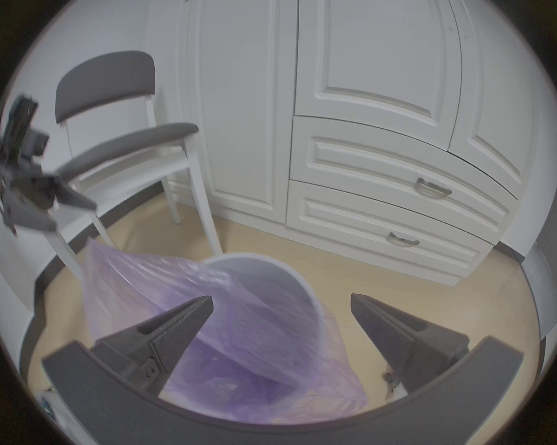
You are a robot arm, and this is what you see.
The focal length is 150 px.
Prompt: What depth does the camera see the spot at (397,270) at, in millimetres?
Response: Around 474 mm

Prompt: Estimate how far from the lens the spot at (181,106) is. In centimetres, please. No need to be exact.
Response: Around 43 cm

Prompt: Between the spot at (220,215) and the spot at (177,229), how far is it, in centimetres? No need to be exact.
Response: Around 22 cm

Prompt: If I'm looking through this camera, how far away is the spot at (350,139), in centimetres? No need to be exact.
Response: Around 32 cm

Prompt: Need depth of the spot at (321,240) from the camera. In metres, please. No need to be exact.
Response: Around 0.55 m

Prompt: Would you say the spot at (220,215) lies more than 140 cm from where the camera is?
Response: No

